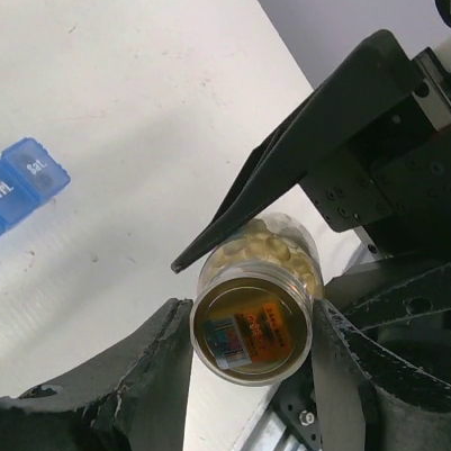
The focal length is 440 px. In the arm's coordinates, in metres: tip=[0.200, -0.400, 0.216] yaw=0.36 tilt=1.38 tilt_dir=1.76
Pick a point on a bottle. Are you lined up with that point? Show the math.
Bottle: pixel (260, 280)
Spot straight below the gripper: (252, 307)
Offset right in the image: about -0.008 m
Offset up in the image: about 0.003 m
Image right, in the arm's axes = (cos(yaw), sin(yaw)) = (cos(0.36), sin(0.36)) = (0.936, 0.352)
Image up, in the arm's axes = (-sin(yaw), cos(yaw)) = (-0.352, 0.936)
Move = offset right * image right + offset up * image up = -0.008 * (0.936, 0.352) + 0.003 * (-0.352, 0.936) = (-0.009, 0.000) m
Goal = tip + move = (0.200, -0.400) + (-0.009, 0.000) = (0.191, -0.400) m
Distance to move = sqrt((-0.009)^2 + 0.000^2) = 0.009 m
Lined up (within 0.02 m)? 0.009 < 0.02, so yes
